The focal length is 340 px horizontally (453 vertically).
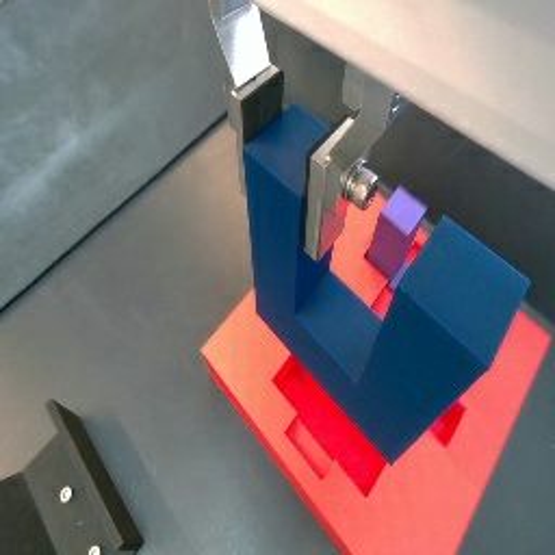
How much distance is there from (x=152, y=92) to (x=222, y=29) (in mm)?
390

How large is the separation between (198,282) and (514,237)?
357 millimetres

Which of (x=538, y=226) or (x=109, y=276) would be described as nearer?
(x=538, y=226)

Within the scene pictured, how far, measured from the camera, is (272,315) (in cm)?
19.7

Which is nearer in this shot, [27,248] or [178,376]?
[178,376]

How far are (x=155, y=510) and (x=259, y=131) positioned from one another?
287 millimetres

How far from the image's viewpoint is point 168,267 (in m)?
0.410

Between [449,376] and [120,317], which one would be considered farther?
[120,317]

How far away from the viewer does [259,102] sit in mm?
130

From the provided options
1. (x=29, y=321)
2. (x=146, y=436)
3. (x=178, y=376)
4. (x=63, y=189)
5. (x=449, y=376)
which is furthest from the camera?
(x=63, y=189)

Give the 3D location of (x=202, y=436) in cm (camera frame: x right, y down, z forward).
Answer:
(-6.8, 11.9, 33.4)

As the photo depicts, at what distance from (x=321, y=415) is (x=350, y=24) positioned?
285 millimetres

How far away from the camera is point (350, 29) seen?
0.250 feet

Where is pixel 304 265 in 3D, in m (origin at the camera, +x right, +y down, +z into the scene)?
(0.015, -0.004, 0.155)

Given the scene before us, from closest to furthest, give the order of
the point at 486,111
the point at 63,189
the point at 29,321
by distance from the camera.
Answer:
the point at 486,111 → the point at 29,321 → the point at 63,189

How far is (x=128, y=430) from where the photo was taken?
0.337 metres

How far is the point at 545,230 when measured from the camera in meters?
0.341

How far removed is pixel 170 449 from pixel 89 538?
8.4 centimetres

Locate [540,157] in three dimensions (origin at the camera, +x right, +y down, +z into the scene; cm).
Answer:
(4.9, -1.6, 6.1)

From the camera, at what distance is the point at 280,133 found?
137mm

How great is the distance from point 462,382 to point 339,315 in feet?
0.256

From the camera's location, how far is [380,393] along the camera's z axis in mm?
145

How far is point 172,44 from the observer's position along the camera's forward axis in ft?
1.537
